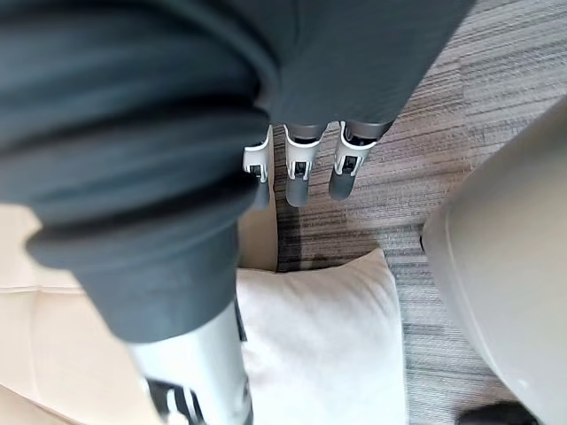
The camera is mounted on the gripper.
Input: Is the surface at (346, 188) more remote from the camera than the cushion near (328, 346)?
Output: No.
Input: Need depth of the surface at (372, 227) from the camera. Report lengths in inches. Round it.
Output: 21 inches.
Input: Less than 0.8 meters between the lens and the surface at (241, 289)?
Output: Yes.
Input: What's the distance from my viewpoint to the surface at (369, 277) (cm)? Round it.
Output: 46 centimeters.
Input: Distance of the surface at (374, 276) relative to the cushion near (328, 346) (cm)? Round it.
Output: 18 centimeters.
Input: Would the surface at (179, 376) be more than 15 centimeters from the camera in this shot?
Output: No.
